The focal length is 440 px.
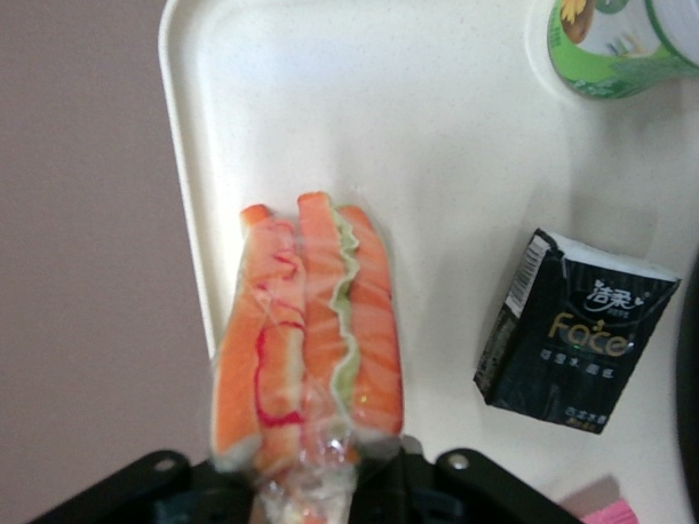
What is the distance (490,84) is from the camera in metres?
0.17

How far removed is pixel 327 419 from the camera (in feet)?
0.34

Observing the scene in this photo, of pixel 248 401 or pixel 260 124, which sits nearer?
pixel 248 401

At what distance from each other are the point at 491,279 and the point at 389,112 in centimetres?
8.3

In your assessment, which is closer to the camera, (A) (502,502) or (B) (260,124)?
(A) (502,502)

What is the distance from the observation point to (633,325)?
16.5 centimetres

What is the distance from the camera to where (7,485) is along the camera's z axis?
227 mm

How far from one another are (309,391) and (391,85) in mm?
124

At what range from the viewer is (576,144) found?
6.95 inches

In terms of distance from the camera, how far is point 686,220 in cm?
18.3

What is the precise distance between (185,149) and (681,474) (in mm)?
277

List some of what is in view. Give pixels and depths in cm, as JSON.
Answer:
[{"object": "black carton", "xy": [574, 330], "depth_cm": 16.6}]

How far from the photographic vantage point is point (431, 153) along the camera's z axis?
17.9 cm

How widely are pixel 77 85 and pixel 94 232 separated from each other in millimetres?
61

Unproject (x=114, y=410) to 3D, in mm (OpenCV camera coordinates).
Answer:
(-114, 72, 214)

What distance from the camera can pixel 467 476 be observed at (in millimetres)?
97

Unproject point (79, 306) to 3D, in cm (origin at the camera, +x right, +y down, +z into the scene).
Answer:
(-12.3, 2.0, 20.1)

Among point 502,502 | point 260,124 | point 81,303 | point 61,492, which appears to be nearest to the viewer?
point 502,502
